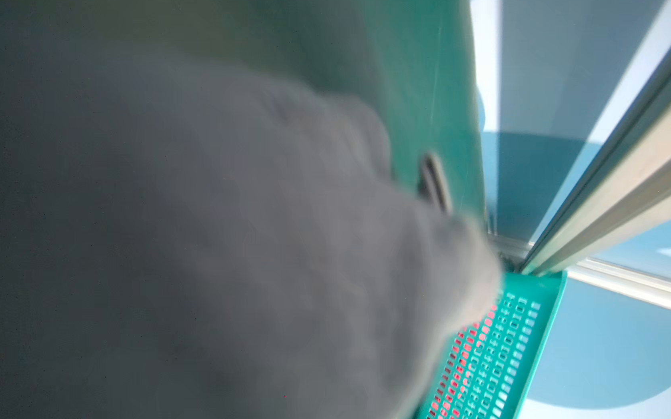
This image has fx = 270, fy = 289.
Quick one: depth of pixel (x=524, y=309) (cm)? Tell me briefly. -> The depth of pixel (x=524, y=309) is 36.4 cm.
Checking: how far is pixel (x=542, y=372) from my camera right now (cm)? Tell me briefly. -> Along the camera's viewing axis, pixel (x=542, y=372) is 52.1 cm out.
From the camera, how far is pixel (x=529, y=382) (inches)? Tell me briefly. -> Looking through the camera, pixel (x=529, y=382) is about 13.2 in away.
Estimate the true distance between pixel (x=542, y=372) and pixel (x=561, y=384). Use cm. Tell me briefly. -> Going straight from pixel (x=542, y=372) to pixel (x=561, y=384) covers 3.1 cm.
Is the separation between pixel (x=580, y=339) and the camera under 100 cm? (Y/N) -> Y
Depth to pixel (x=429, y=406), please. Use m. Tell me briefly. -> The range from the camera to pixel (x=429, y=406) is 0.394 m.
